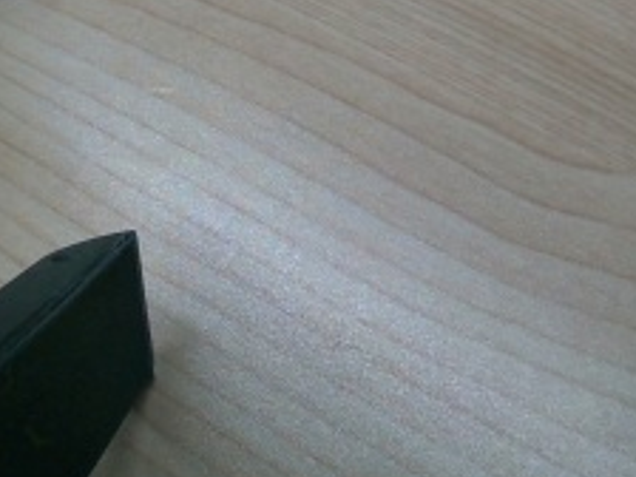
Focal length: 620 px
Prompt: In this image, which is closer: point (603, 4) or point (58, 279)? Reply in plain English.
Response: Point (58, 279), it seems.

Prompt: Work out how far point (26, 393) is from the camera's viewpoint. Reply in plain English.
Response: Approximately 0.071 m.

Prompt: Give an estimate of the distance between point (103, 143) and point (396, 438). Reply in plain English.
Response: It comes to 0.097 m.

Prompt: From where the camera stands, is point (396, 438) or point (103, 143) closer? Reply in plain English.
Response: Closer: point (396, 438)

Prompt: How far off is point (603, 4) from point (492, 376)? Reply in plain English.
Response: Just about 0.103 m.

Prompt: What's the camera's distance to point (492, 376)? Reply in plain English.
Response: 0.125 m or so.

